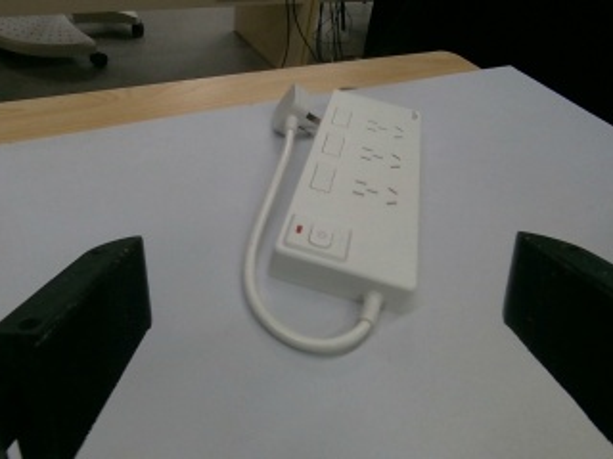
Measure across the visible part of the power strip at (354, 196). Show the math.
Real size ≈ 8.3 cm
Endpoints: (300, 182), (418, 214)
Apparent size = √((418 − 300)² + (214 − 182)²) = 122 px
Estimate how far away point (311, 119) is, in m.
0.359
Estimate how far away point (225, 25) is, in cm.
216.3
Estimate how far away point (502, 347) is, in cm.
24.5
